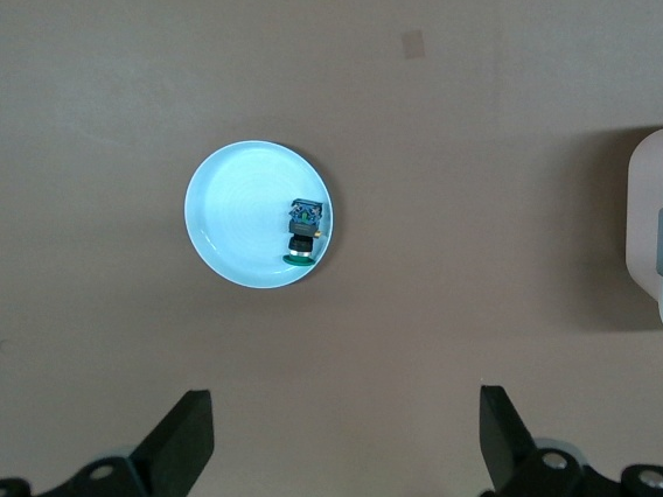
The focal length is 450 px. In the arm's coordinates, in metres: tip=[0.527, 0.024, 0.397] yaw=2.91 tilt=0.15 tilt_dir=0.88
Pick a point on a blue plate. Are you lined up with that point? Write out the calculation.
Blue plate: at (234, 230)
Spot straight below the gripper: (390, 202)
Offset right in the picture ≈ -0.199 m
Offset up in the picture ≈ -0.033 m
Picture right, in the arm's axes = (cos(yaw), sin(yaw)) = (cos(2.91), sin(2.91)) = (-0.973, 0.230)
Picture up, in the arm's axes = (-sin(yaw), cos(yaw)) = (-0.230, -0.973)
Move = offset right * picture right + offset up * picture up = -0.199 * (-0.973, 0.230) + (-0.033) * (-0.230, -0.973) = (0.201, -0.014) m
Goal = tip + move = (0.527, 0.024) + (0.201, -0.014) = (0.728, 0.010) m
Length of the move = sqrt(0.201^2 + (-0.014)^2) = 0.201 m
Lined up (within 0.02 m)? 0.201 >= 0.02, so no
